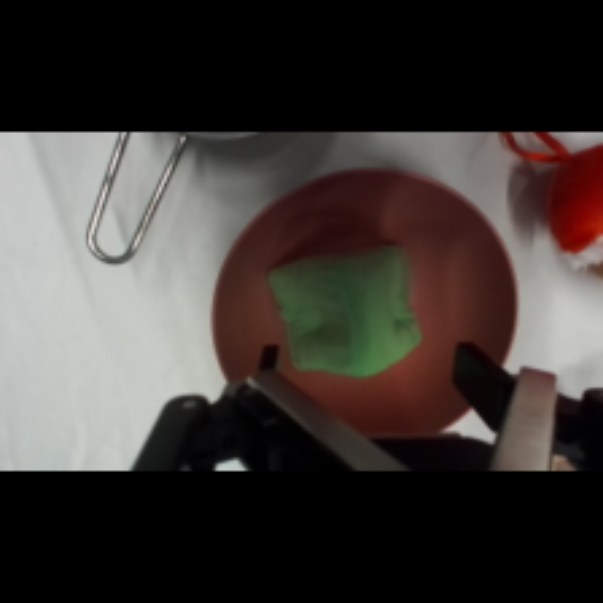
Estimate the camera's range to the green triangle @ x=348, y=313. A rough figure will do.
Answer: 21 cm
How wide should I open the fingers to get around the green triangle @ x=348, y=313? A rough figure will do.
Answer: 8 cm
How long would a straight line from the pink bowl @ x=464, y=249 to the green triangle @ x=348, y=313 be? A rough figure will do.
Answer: 8 cm
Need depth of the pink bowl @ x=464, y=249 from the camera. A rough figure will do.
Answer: 20 cm
